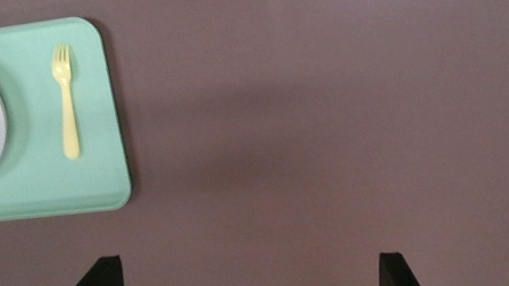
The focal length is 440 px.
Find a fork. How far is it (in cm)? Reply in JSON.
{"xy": [63, 60], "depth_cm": 58.0}
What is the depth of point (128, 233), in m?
0.626
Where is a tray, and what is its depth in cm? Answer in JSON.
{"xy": [34, 183], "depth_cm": 62.1}
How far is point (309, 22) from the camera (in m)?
0.547
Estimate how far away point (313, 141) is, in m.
0.576
